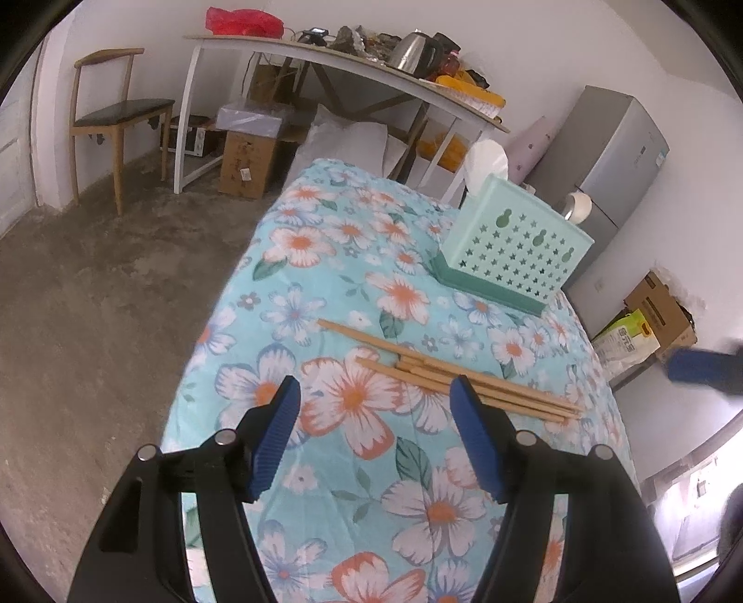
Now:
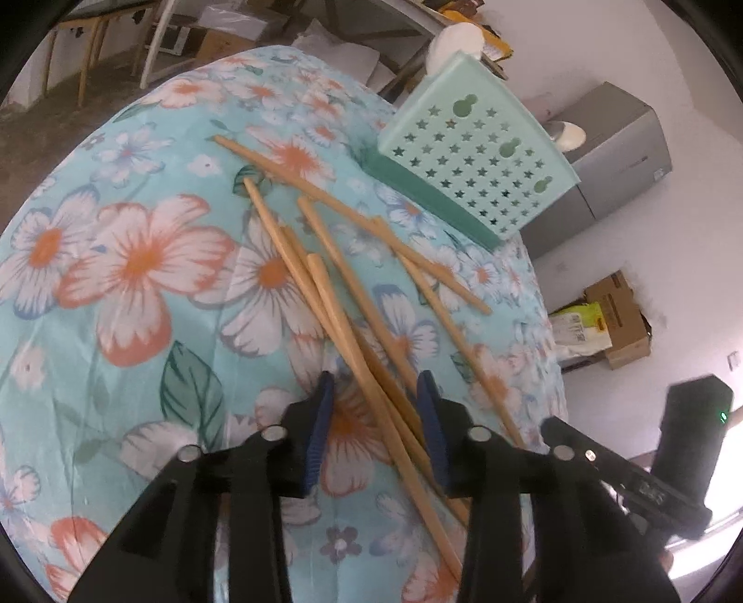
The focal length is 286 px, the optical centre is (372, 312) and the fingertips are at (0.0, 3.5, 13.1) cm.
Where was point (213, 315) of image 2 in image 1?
[409, 417]
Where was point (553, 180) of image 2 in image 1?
[574, 249]
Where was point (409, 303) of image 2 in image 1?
[499, 380]
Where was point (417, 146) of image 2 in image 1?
[475, 256]
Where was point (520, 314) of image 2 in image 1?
[569, 358]
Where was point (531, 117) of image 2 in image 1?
[551, 210]
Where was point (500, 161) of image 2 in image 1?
[534, 250]
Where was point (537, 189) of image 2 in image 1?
[564, 260]
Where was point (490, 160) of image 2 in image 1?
[527, 251]
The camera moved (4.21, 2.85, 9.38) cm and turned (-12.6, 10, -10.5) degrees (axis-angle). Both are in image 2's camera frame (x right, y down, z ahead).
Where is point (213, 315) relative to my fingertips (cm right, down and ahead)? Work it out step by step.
Match in image 1: (409, 417)
Lens distortion: too large to triangulate
Depth ≈ 9.4 cm
Right of the camera ≈ -5.9 cm
Down from the camera ≈ 0.1 cm
Offset = (right, down, depth) - fingertips = (-5.9, 0.1, 9.4) - (0.0, 3.5, 13.1) = (-5.9, -3.4, -3.7) cm
Between the fingers? no
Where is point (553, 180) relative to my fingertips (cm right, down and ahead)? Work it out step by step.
Match in image 1: (574, 249)
Lens distortion: too large to triangulate
Depth ≈ 22.1 cm
Right of the camera ≈ 18.1 cm
Down from the camera ≈ -13.2 cm
Offset = (right, down, depth) - fingertips = (18.1, -13.2, 22.1) - (0.0, 3.5, 13.1) = (18.1, -16.7, 9.0) cm
Between the fingers? no
